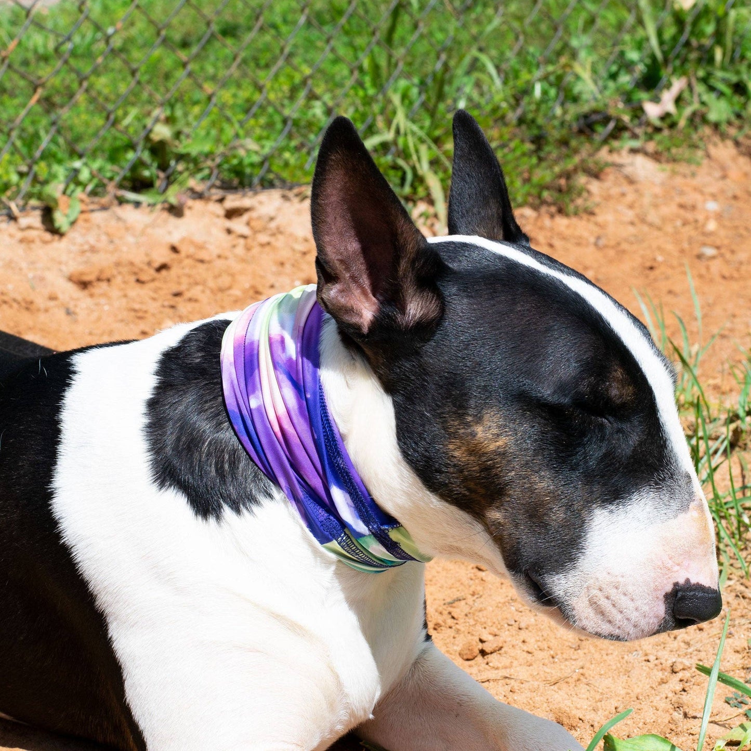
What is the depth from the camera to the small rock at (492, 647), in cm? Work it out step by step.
Edge pixels: (479, 650), (503, 642)
Real size parallel to the image plane ~ 7.5 cm
Apparent size = sqrt((503 - 479)**2 + (650 - 642)**2) = 25 px
Focal length ~ 920 px
Depth = focal length * real size / apparent size = 920 * 7.5 / 25 = 276.0 cm
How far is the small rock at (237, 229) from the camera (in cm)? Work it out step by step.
Edge pixels: (225, 227), (251, 232)
Real size parallel to the image plane ~ 13.2 cm
Apparent size = sqrt((251 - 225)**2 + (232 - 227)**2) = 26 px
Depth = focal length * real size / apparent size = 920 * 13.2 / 26 = 467.1 cm
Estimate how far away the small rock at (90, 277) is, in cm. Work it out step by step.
Edge pixels: (68, 279), (113, 269)
Real size parallel to the image plane ~ 21.1 cm
Apparent size = sqrt((113 - 68)**2 + (279 - 269)**2) = 46 px
Depth = focal length * real size / apparent size = 920 * 21.1 / 46 = 422.0 cm
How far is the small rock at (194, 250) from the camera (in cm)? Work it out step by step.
Edge pixels: (170, 248), (214, 259)
Real size parallel to the image plane ~ 21.8 cm
Apparent size = sqrt((214 - 170)**2 + (259 - 248)**2) = 45 px
Depth = focal length * real size / apparent size = 920 * 21.8 / 45 = 445.7 cm
